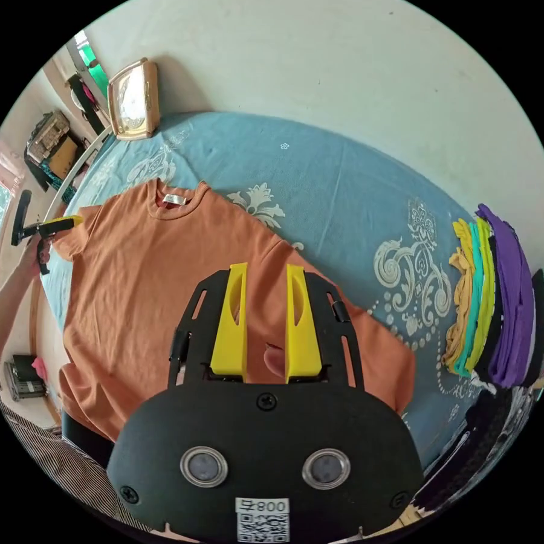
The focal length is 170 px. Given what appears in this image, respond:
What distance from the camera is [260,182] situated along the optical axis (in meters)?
0.34

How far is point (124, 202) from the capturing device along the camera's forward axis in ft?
1.15

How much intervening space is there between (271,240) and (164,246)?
0.23 metres

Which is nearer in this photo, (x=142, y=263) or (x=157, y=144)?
(x=142, y=263)

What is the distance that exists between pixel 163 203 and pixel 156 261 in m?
0.15

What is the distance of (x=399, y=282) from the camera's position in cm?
27.8

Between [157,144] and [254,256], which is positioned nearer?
[254,256]

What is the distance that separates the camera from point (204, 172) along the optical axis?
0.36m

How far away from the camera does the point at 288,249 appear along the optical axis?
0.28 metres

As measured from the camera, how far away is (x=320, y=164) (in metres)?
0.34

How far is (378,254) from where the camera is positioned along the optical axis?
0.959 ft

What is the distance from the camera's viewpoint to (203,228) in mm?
312

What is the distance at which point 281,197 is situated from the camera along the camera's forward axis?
12.85 inches

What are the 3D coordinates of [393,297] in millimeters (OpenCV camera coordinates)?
(233, 48, 274)

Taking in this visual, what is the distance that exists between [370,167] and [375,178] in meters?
0.04

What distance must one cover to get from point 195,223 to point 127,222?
0.23m

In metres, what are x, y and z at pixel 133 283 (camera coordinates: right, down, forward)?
(-0.302, 0.025, 0.297)

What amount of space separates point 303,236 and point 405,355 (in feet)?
0.96

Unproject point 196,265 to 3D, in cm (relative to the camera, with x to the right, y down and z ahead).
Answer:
(-14.0, -1.3, 29.3)

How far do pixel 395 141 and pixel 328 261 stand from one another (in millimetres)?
413

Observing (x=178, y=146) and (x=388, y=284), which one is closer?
(x=388, y=284)
